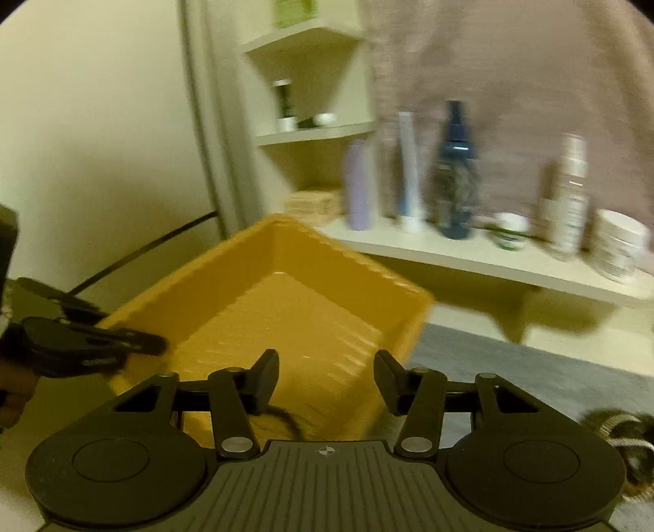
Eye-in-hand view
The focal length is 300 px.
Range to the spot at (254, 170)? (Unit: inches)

14.3in.

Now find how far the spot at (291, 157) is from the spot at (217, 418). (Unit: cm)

39.2cm.

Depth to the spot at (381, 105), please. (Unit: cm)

31.2cm.

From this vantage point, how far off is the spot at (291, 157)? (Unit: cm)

39.8cm.

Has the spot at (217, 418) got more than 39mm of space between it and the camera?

Yes.

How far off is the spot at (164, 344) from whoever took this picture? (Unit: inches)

9.2in.

